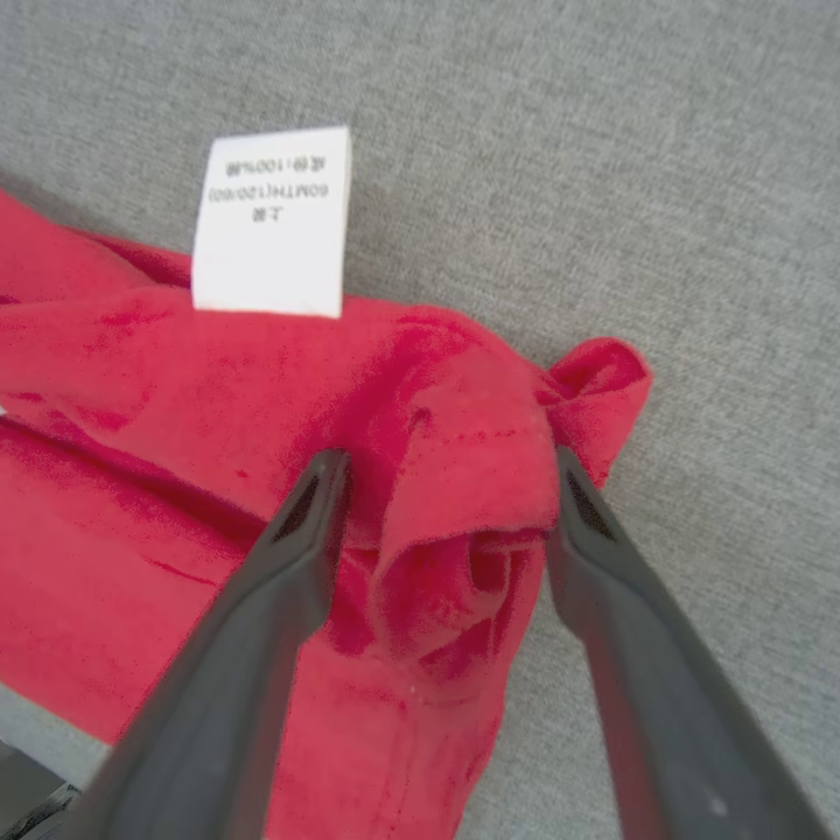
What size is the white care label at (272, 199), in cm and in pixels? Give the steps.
True span ≈ 3.2 cm
Opposite edges: (266, 311), (276, 132)
Apparent span = √((276 - 266)² + (311 - 132)²) = 179 px
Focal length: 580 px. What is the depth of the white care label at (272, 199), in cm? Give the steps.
Depth = focal length × true span / apparent span = 580 × 3.2 / 179 = 10.4 cm
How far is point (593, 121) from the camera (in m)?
0.119
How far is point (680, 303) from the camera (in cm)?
11.7
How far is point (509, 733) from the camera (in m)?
0.135
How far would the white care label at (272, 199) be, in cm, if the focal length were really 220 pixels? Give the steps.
Depth = focal length × true span / apparent span = 220 × 3.2 / 179 = 3.9 cm
